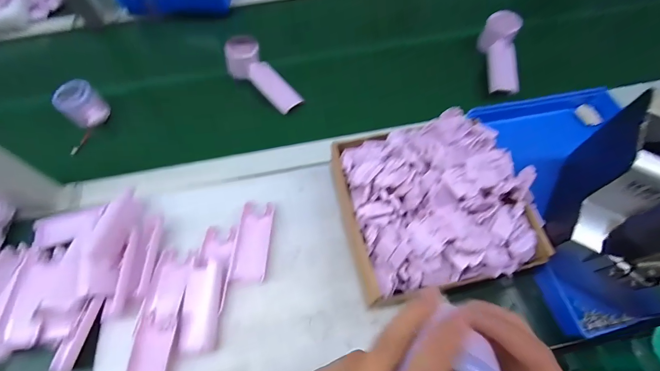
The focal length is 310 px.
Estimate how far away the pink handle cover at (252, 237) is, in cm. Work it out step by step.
Endpoints: (255, 203), (243, 282)
Actual size ~ 10.4 cm
Apparent size = sqrt((255 - 243)**2 + (282 - 203)**2) = 80 px
Distance = focal length * actual size / apparent size = 310 * 10.4 / 80 = 40.3 cm
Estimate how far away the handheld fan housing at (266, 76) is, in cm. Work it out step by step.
Endpoints: (227, 39), (286, 113)
Actual size ~ 16.3 cm
Apparent size = sqrt((286 - 227)**2 + (113 - 39)**2) = 95 px
Distance = focal length * actual size / apparent size = 310 * 16.3 / 95 = 53.2 cm
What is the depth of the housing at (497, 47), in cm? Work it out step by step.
Endpoints: (501, 10), (497, 92)
Actual size ~ 14.6 cm
Apparent size = sqrt((501 - 497)**2 + (92 - 10)**2) = 82 px
Distance = focal length * actual size / apparent size = 310 * 14.6 / 82 = 55.2 cm
